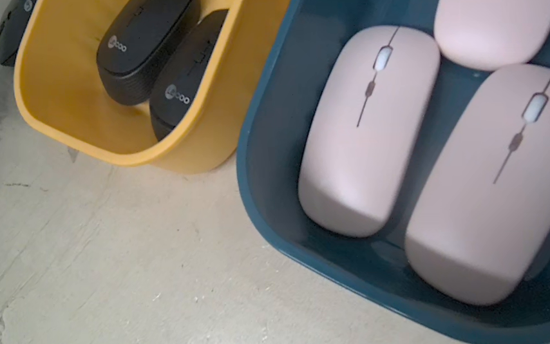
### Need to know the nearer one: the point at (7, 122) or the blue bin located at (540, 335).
the blue bin located at (540, 335)

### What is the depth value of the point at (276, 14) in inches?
10.7in

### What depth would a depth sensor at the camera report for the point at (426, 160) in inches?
9.3in

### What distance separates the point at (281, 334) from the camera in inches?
9.7in

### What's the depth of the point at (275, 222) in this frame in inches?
8.2in

